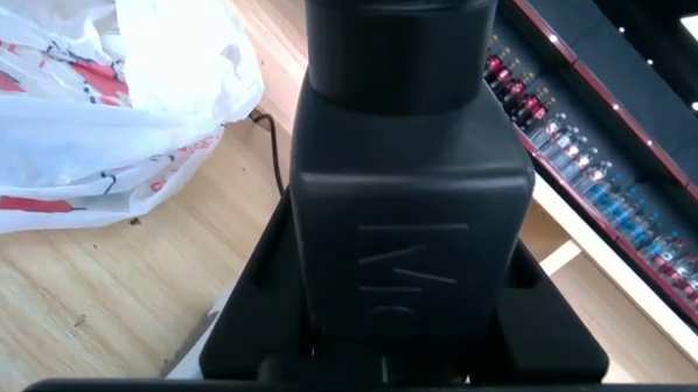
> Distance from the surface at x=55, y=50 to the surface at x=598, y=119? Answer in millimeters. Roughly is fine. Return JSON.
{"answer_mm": 2222}
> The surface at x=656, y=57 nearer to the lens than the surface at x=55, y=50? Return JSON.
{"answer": false}
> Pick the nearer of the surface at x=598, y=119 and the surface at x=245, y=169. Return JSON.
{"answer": "surface at x=245, y=169"}
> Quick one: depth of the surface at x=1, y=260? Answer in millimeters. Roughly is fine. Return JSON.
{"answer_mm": 148}
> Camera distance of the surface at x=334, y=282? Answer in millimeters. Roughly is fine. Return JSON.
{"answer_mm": 67}
